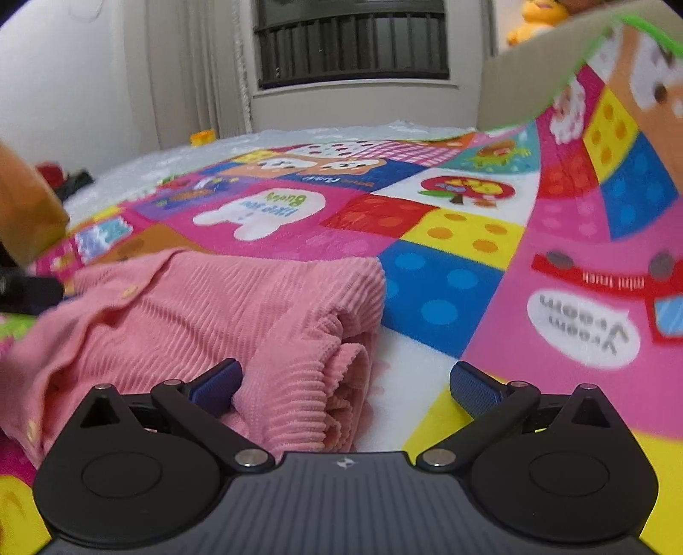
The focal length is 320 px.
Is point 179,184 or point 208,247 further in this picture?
point 179,184

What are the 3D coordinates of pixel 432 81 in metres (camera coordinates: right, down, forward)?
(0.564, -1.360, 1.695)

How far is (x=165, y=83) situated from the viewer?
1.623 m

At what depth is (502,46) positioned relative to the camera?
35.13 inches

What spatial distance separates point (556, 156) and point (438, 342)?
404mm

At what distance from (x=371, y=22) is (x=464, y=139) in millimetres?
1752

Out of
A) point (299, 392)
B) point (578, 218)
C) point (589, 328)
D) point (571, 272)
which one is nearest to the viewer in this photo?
point (299, 392)

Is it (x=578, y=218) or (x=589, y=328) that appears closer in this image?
(x=589, y=328)

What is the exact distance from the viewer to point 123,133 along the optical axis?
1433 millimetres

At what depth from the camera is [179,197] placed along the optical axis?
18.19 inches

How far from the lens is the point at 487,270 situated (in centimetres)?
22.2

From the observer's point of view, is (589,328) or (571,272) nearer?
(589,328)

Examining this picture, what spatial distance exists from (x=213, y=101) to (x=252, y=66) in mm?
398

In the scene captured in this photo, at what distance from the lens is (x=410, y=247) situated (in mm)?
257

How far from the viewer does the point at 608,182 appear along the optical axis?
249 millimetres

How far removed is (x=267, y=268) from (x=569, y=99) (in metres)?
0.504

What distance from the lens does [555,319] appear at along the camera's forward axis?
0.172 meters

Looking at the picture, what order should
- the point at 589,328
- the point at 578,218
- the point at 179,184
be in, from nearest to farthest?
the point at 589,328 < the point at 578,218 < the point at 179,184

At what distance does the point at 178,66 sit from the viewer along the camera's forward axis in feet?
5.476

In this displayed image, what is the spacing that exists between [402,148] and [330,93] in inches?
64.36

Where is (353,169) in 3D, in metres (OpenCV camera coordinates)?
(0.013, -0.203, 0.507)

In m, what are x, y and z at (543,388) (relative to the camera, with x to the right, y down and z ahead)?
(0.101, 0.050, 0.133)

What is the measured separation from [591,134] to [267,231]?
0.424m
